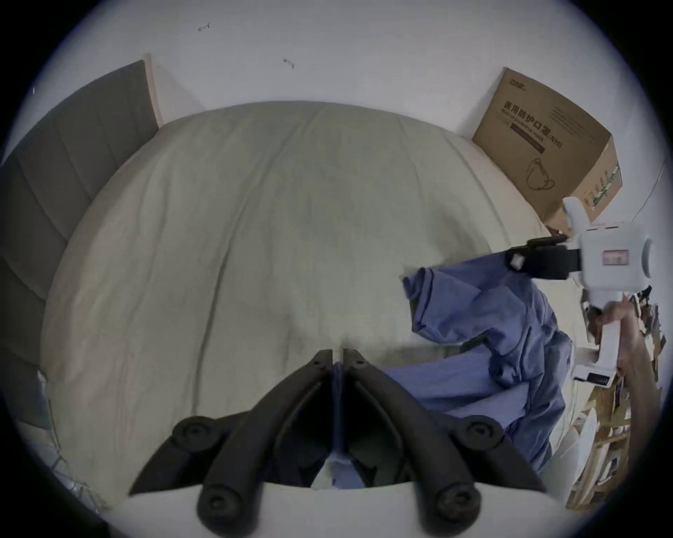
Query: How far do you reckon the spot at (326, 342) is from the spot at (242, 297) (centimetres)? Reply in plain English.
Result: A straight line from the spot at (326, 342) to the spot at (242, 297) would be 10.0 centimetres long.
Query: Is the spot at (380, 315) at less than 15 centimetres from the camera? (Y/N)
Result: N
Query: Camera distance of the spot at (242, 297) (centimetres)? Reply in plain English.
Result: The camera sees the spot at (242, 297) at a depth of 19.6 centimetres.
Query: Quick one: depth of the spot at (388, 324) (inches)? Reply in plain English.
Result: The range from the camera to the spot at (388, 324) is 8.0 inches.
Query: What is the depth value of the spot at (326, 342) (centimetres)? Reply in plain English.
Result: Along the camera's viewing axis, the spot at (326, 342) is 18.6 centimetres out.
